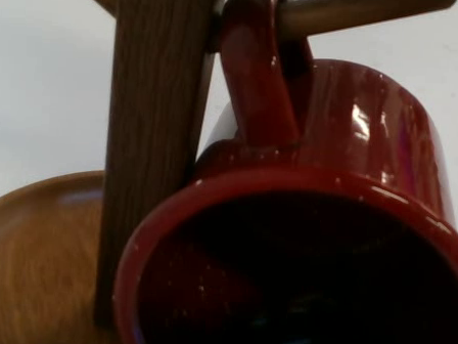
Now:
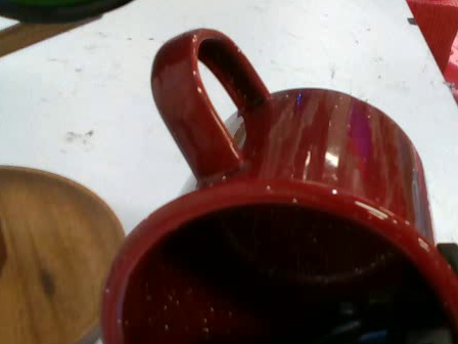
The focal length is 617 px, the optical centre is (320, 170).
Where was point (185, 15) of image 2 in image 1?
[371, 42]
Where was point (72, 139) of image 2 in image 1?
hidden
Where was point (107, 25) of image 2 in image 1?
hidden
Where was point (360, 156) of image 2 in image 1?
moved
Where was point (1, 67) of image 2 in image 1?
hidden
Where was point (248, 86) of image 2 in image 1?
moved
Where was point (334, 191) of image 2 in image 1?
moved
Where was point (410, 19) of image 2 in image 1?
out of view
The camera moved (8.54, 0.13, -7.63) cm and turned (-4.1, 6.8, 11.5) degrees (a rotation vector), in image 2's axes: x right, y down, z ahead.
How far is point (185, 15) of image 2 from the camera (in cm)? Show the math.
Same point in image 1: (371, 42)
Lens distortion: small
With the camera's turn undone = (371, 42) rotated by (4.1, -6.8, -11.5) degrees = (267, -5)
Parallax in x = 267 − 185 = 82 px
Pixels from centre = 267 − 320 = -53 px
Depth = (focal length × move right − pixels from centre × move ahead) ÷ parallax = (617 × 8.54 − (-53) × (-7.63)) ÷ 82 = (5269.18 − 404.39) ÷ 82 = 4864.79 ÷ 82 = 59.3 cm
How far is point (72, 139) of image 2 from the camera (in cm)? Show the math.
Same point in image 1: hidden, so can't triangulate
Estimated depth ≈ 43.4 cm
